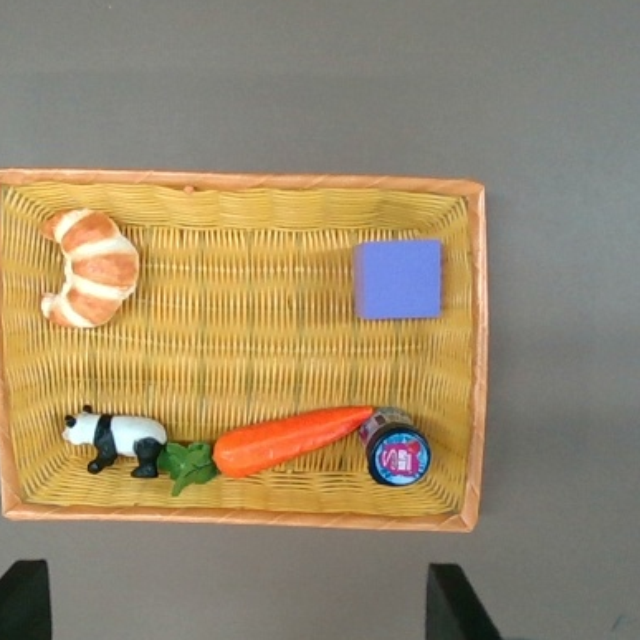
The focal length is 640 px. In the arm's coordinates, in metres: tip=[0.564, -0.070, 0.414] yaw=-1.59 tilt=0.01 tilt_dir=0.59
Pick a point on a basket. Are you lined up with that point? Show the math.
Basket: pixel (237, 331)
Spot straight below the gripper: (270, 392)
Error right in the image ~ -0.028 m
Error up in the image ~ 0.054 m
Image right, in the arm's axes = (cos(yaw), sin(yaw)) = (cos(-1.59), sin(-1.59)) = (-0.019, -1.000)
Image up, in the arm's axes = (-sin(yaw), cos(yaw)) = (1.000, -0.019)
Move = error right * image right + error up * image up = -0.028 * (-0.019, -1.000) + 0.054 * (1.000, -0.019) = (0.055, 0.027) m
Goal = tip + move = (0.564, -0.070) + (0.055, 0.027) = (0.619, -0.043) m
Distance to move = sqrt(0.055**2 + 0.027**2) = 0.061 m
Lined up (within 0.02 m)? 0.061 >= 0.02, so no
